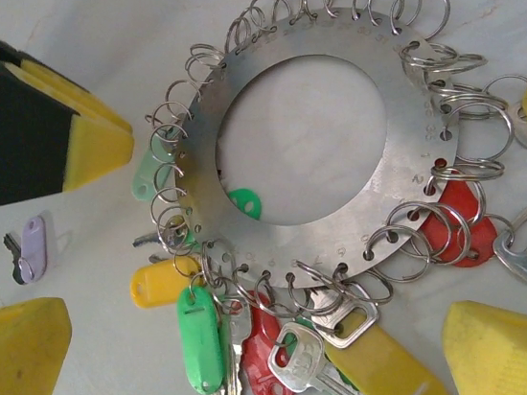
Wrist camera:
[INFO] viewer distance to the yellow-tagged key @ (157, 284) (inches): 7.8
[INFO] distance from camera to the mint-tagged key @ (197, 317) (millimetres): 178
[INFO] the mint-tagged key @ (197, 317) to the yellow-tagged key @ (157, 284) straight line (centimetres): 3.3
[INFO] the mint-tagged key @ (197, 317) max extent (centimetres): 4.8
